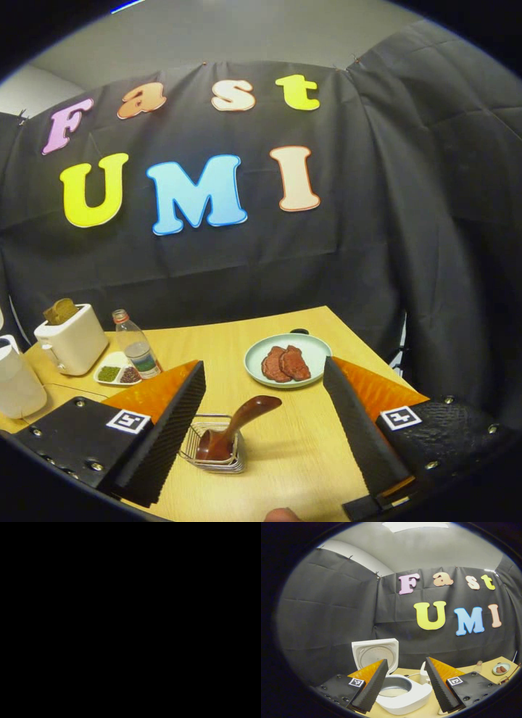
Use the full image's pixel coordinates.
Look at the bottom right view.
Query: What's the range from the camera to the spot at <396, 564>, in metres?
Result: about 2.629 metres
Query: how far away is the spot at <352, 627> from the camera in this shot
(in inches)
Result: about 34.4 inches
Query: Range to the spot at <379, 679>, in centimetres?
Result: about 9.6 centimetres
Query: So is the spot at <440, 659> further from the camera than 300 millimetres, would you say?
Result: yes
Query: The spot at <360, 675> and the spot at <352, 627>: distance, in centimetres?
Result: about 87.2 centimetres
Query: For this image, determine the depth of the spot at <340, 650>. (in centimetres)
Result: about 69.8 centimetres
